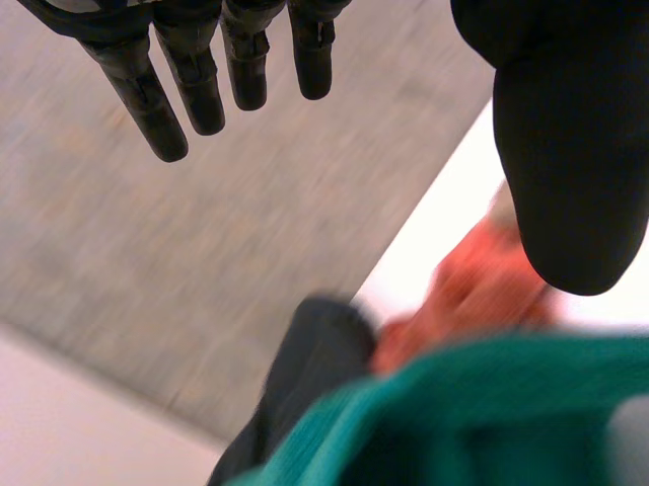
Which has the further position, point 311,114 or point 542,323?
point 311,114

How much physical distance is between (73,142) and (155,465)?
0.427 meters

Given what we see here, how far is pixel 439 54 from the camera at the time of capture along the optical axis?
0.580 m

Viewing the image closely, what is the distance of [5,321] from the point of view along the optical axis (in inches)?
20.92

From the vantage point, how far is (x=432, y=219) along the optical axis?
1.691ft

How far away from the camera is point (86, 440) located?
0.479 meters

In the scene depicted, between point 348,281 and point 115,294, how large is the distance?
0.331 metres

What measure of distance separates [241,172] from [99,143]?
0.188m

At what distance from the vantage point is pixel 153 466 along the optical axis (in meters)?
0.488

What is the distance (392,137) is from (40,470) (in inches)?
23.80

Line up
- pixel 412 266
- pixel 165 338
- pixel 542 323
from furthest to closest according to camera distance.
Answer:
pixel 165 338
pixel 412 266
pixel 542 323

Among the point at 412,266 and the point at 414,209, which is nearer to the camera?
the point at 412,266

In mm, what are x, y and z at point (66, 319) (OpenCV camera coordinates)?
(-357, 101, 544)

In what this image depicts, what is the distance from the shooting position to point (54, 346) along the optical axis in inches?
21.47

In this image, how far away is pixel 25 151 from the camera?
509mm

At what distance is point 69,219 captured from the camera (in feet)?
1.733

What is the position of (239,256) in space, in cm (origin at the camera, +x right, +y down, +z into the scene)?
(-12.3, 1.5, 57.0)
